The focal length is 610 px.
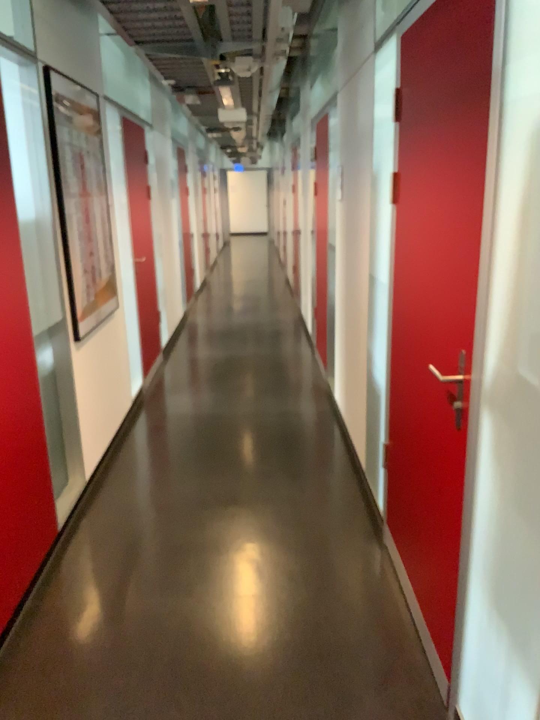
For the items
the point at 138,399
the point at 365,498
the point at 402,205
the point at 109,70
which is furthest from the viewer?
the point at 138,399

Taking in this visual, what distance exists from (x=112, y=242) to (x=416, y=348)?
2433mm

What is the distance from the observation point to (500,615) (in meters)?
1.42

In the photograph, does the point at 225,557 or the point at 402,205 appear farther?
the point at 225,557

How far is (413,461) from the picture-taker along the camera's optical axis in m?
2.22

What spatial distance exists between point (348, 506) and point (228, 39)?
8.19 feet

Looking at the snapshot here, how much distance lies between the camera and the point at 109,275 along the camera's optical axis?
384 centimetres

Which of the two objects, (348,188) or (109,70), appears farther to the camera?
(109,70)

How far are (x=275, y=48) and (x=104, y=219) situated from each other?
55.4 inches

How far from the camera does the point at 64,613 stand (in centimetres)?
234

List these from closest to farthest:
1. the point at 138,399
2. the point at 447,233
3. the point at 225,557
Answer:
the point at 447,233
the point at 225,557
the point at 138,399

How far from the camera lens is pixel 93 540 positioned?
2.83m

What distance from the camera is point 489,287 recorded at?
1440 millimetres

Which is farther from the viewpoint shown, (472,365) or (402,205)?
(402,205)

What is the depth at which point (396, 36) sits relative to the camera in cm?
242

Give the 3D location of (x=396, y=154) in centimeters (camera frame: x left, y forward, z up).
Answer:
(-49, 233, 76)

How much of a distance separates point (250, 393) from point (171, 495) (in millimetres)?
1676

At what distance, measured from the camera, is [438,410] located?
74.3 inches

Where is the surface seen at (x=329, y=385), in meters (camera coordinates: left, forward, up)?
(-0.48, 4.82, -0.26)

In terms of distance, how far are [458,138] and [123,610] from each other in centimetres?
204

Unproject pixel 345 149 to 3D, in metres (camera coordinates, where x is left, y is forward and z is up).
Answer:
(-0.43, 3.37, 1.13)

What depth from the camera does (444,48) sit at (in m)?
1.70

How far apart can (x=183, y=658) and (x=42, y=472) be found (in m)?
0.94
